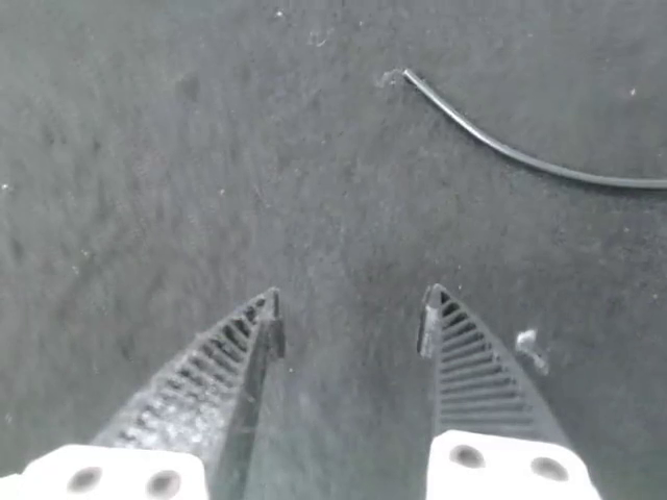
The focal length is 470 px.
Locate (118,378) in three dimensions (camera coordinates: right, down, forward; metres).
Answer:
(-0.071, 0.046, 0.162)

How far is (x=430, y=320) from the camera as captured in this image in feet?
0.39

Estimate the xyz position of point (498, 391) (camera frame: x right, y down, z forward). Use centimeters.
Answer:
(3.4, 2.9, 9.3)

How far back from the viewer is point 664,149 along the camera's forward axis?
0.15 metres

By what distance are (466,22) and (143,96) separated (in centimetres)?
12.1

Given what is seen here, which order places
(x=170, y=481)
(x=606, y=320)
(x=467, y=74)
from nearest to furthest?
(x=170, y=481) → (x=606, y=320) → (x=467, y=74)

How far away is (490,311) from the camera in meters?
0.15

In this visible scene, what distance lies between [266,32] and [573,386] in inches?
6.24

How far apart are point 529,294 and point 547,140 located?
51 mm

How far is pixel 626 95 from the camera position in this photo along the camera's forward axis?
15.3 cm

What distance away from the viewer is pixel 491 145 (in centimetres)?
15.5

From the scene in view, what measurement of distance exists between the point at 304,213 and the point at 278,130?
0.03 meters

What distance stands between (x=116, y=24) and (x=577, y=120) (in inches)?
6.86

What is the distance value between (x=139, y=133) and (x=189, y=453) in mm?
133

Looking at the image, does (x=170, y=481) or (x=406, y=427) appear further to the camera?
(x=406, y=427)

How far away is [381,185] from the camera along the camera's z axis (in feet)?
0.53

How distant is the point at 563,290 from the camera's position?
14.5 cm

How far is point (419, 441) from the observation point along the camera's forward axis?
14.4 cm

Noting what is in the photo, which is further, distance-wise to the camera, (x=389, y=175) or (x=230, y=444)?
(x=389, y=175)

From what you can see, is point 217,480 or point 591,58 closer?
point 217,480

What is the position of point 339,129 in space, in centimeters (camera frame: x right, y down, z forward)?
(0.4, -4.0, 16.6)

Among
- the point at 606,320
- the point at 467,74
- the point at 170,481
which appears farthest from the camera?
the point at 467,74

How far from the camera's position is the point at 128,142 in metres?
0.18
